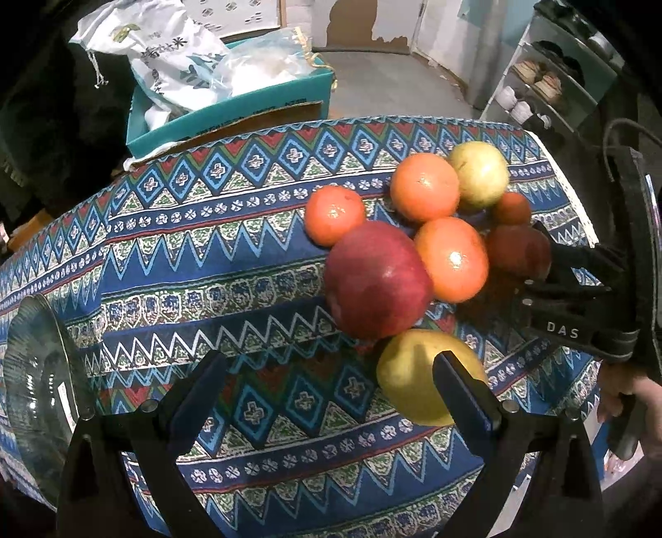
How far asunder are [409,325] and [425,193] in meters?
0.10

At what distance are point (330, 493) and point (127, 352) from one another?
0.18 meters

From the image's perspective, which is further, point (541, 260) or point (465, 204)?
point (465, 204)

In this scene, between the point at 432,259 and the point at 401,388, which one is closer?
the point at 401,388

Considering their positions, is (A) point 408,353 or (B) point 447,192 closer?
(A) point 408,353

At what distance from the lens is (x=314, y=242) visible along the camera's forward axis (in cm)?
18.8

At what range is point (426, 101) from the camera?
2.962 feet

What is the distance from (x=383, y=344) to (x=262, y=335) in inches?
3.54

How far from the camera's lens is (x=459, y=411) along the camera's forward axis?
7.9cm

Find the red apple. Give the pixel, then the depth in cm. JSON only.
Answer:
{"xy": [376, 282], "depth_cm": 13.2}

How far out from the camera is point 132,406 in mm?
126

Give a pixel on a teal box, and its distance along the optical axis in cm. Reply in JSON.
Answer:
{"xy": [232, 111], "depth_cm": 30.3}

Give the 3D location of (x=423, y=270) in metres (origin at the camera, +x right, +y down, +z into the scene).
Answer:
(0.055, -0.005, 0.141)

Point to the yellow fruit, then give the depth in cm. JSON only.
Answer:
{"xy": [414, 377], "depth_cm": 12.8}

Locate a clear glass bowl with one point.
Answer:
(33, 372)

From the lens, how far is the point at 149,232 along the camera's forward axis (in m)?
0.17

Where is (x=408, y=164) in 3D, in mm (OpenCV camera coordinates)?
(64, -93, 183)

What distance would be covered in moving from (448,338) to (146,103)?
2.002 ft

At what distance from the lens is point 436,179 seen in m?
0.18

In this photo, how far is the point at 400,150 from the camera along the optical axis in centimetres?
23.5

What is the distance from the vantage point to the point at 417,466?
0.14 m
